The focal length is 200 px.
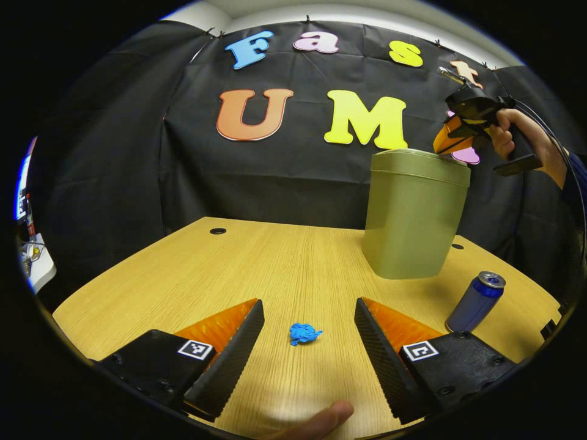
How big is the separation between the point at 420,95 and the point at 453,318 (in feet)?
3.068

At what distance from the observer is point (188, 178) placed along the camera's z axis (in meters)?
0.684

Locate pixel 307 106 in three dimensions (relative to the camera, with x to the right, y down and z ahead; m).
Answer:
(0.040, -0.495, 0.633)

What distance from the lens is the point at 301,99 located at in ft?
2.061

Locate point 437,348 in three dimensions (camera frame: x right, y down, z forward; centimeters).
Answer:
(6.5, 6.9, 5.2)

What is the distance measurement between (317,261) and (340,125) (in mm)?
568

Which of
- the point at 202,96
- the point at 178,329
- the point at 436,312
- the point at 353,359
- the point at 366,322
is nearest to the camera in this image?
the point at 366,322

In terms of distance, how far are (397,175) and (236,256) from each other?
1.226ft

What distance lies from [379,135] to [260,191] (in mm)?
515

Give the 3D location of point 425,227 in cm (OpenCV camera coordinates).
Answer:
(23.8, 1.3, 29.7)

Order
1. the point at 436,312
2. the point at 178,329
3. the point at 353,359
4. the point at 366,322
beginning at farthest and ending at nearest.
the point at 436,312 → the point at 178,329 → the point at 353,359 → the point at 366,322

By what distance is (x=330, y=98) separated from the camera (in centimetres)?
62.3

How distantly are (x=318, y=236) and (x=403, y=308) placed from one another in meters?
0.344

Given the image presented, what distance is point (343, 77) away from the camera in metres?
0.599

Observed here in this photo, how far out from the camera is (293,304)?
0.273 m

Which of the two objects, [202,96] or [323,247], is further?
[202,96]

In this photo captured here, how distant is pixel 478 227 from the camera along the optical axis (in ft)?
1.907

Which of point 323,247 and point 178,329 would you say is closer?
point 178,329

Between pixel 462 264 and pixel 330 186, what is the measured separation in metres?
0.525

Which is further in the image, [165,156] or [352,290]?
[165,156]

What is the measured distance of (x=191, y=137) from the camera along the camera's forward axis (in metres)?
0.643

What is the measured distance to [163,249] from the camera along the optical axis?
1.341 feet

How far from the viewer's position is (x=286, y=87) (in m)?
0.618
